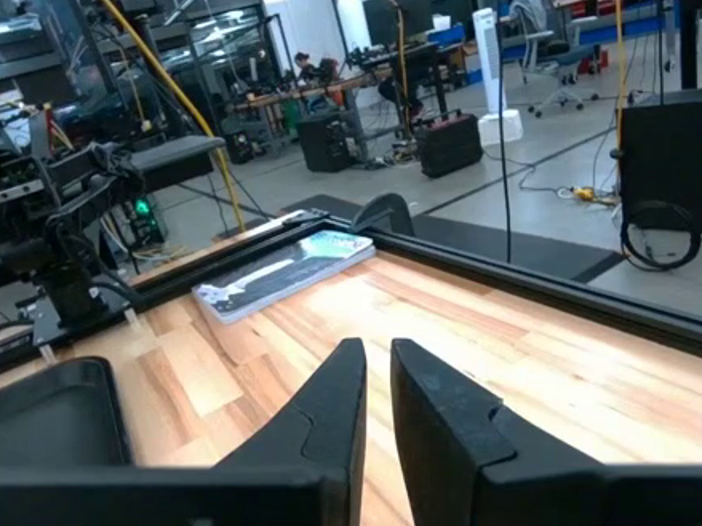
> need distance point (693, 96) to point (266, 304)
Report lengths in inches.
89.8
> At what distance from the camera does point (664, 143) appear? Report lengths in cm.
215.7
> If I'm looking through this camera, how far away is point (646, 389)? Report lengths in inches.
13.6
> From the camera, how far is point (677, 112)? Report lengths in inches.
82.3
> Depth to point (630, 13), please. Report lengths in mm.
4966
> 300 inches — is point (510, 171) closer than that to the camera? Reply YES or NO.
YES
